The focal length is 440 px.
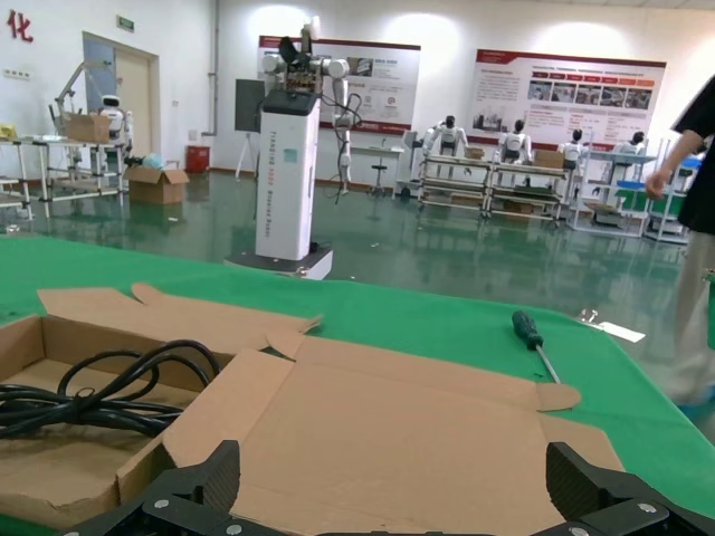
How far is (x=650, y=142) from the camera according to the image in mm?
5956

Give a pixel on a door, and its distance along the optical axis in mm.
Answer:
[133,95], 5765 mm

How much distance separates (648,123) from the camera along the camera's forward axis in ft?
19.265

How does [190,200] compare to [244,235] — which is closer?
[244,235]

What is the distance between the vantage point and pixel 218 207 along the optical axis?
5095 millimetres

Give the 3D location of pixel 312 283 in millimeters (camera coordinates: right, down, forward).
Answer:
(-87, 23, 802)

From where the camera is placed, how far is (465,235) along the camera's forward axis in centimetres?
494.9

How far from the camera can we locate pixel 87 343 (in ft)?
1.535

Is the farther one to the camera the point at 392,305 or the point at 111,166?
the point at 111,166

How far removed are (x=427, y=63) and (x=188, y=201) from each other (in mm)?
3810

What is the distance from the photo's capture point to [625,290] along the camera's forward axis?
3671mm

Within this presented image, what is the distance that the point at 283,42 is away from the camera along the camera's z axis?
250.8 cm

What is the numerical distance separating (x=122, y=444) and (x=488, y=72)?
22.074 ft

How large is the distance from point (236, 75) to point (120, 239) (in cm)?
407.1

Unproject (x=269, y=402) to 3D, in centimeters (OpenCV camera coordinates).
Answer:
(-7.5, 11.0, 36.3)

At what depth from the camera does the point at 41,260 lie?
2.542 ft

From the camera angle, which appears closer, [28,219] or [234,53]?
[28,219]

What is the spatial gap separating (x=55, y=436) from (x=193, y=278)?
41.8 cm
